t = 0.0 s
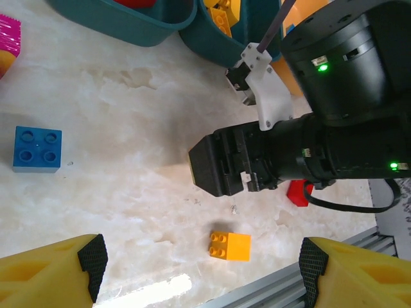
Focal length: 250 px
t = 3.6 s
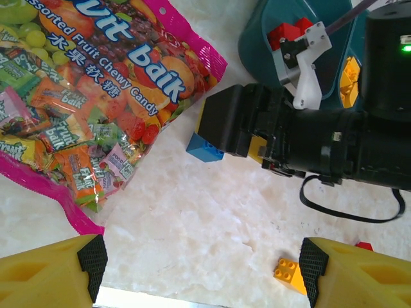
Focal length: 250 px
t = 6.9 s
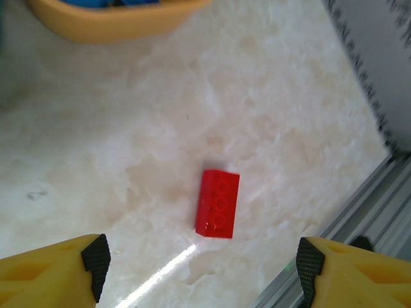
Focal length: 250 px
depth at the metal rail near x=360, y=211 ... 36.6 centimetres.
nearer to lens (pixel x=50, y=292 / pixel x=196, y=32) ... Pixel x=50, y=292.
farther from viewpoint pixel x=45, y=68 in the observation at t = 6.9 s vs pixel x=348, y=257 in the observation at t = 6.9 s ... Pixel x=45, y=68 in the observation at t = 6.9 s.
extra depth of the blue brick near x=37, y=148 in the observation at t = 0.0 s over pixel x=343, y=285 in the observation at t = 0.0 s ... 12.9 centimetres.
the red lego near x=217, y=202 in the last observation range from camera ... 24.3 centimetres.
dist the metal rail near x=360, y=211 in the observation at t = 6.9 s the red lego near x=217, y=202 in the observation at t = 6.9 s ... 25.1 centimetres.
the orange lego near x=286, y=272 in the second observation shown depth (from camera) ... 36.0 centimetres.
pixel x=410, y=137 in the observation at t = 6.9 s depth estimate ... 44.5 centimetres.
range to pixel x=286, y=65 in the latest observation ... 32.7 centimetres.
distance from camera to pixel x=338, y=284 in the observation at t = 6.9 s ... 6.8 centimetres.
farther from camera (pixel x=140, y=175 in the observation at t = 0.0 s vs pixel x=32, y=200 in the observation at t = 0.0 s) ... Pixel x=140, y=175 in the observation at t = 0.0 s.
